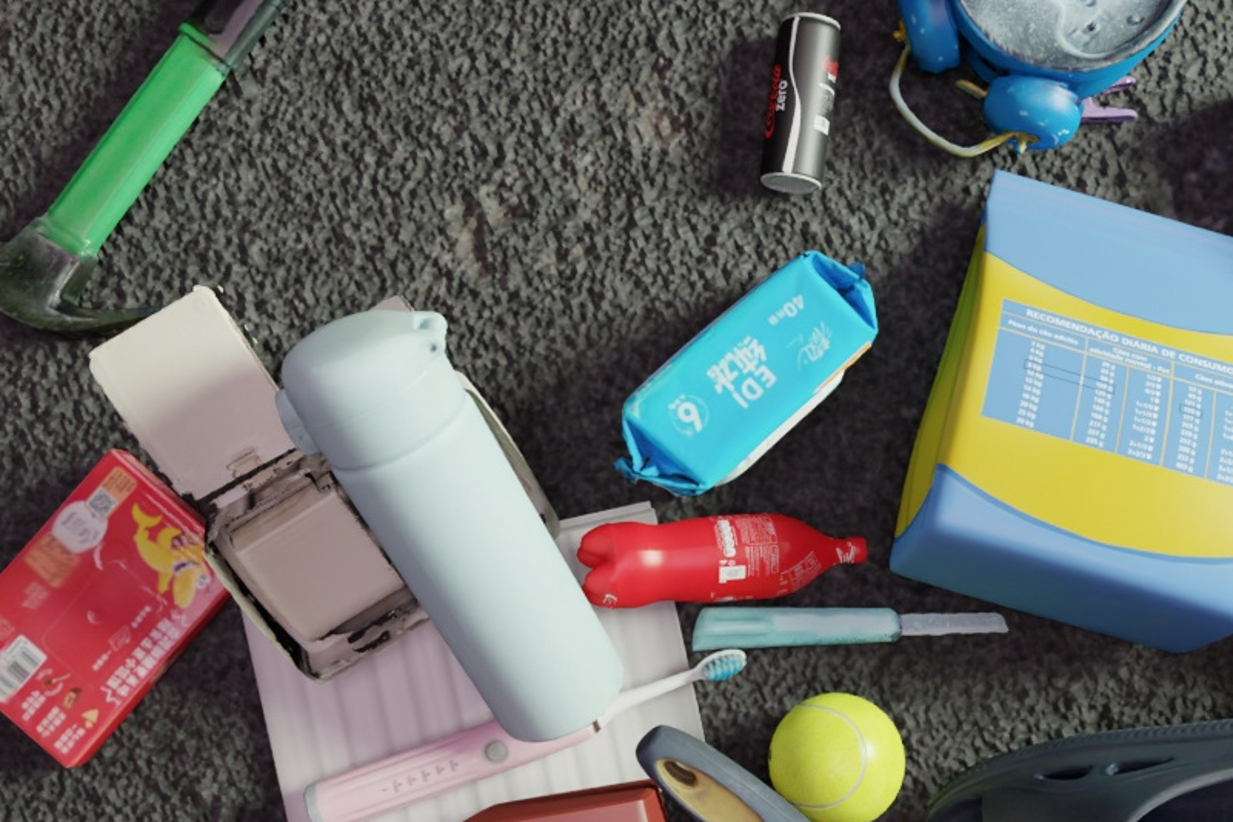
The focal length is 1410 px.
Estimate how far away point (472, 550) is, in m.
0.59
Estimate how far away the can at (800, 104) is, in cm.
69.9
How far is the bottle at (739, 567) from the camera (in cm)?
68.6
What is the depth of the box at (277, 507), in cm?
66.7
